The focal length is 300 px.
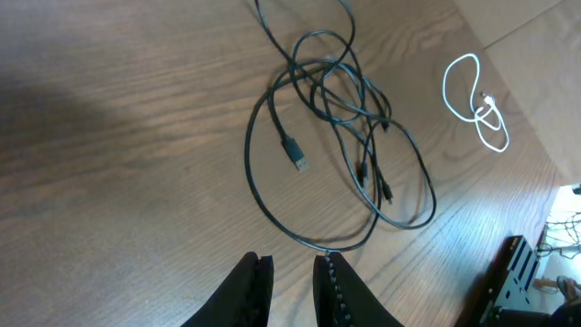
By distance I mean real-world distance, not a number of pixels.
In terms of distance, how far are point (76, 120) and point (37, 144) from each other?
35 mm

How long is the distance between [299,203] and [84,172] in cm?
21.2

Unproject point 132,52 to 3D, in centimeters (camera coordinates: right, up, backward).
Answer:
(-16.3, 11.4, -30.7)

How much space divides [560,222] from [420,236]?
9.519 feet

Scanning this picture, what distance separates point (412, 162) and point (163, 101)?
36.9 centimetres

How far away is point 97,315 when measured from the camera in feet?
0.753

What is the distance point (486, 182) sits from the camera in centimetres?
55.9

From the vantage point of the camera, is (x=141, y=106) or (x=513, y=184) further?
(x=513, y=184)

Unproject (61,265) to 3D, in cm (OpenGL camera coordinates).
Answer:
(-17.6, -7.8, -22.8)

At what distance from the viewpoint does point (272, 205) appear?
1.084 feet

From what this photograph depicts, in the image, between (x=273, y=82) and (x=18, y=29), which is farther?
(x=273, y=82)

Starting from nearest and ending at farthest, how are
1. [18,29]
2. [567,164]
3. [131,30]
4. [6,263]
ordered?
1. [6,263]
2. [18,29]
3. [131,30]
4. [567,164]

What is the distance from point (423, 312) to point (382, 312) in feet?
1.306

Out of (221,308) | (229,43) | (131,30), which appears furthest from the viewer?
(229,43)

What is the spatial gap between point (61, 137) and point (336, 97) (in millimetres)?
310

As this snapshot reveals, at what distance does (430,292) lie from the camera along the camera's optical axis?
0.404 metres

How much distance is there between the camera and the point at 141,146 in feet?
0.930

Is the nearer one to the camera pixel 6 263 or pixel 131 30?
pixel 6 263

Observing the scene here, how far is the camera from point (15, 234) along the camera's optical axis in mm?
221

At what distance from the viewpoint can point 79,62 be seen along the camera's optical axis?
0.280 m

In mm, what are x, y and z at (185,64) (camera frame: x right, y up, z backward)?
(-116, 110, -332)

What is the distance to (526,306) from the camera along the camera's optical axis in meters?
0.451

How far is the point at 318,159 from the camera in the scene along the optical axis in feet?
1.254
